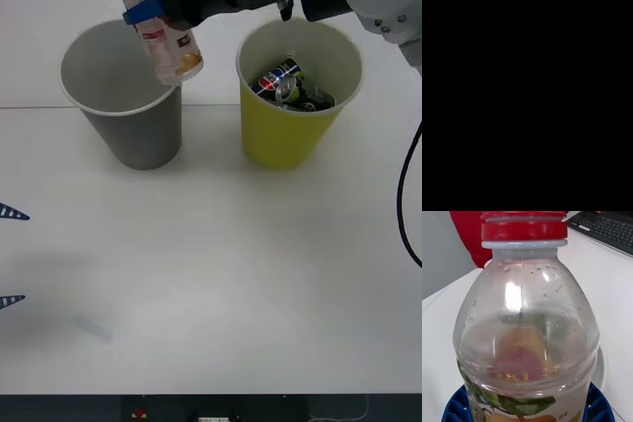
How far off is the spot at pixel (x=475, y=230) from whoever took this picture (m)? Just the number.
0.807

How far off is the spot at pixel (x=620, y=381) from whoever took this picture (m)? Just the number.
0.430

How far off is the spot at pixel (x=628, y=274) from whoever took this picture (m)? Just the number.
0.605

